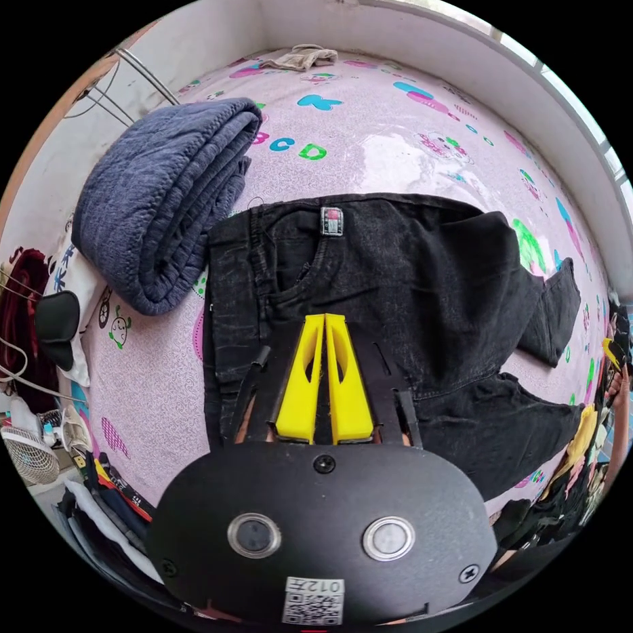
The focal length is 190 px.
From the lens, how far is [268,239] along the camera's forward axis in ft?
0.628

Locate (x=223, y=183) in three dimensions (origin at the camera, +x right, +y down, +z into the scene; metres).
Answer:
(-0.117, -0.167, 0.188)

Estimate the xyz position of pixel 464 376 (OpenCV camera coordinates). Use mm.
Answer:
(164, 66, 166)

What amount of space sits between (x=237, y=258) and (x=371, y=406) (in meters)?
0.190

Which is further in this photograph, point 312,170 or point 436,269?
point 312,170

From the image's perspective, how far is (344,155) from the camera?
228 millimetres

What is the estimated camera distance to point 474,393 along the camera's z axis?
0.167 metres

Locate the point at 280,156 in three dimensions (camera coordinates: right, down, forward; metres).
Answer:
(-0.055, -0.245, 0.228)

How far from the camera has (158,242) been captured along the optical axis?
0.429 feet

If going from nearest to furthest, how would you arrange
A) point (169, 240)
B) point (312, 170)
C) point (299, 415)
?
point (299, 415), point (169, 240), point (312, 170)

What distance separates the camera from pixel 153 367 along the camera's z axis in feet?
0.649

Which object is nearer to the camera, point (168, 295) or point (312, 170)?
point (168, 295)

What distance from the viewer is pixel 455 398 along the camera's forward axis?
0.550ft

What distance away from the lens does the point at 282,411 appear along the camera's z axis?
0.066 meters

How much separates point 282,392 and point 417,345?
0.527 feet

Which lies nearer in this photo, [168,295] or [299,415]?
[299,415]

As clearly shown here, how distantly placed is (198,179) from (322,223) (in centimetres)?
14.4

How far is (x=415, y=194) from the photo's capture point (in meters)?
0.192

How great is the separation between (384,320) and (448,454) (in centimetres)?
19.9

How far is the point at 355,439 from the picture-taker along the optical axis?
0.059 meters

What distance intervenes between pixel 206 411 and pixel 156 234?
193 mm

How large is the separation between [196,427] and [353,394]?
0.230 m

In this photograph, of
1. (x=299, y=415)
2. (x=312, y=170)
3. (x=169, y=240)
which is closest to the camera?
(x=299, y=415)
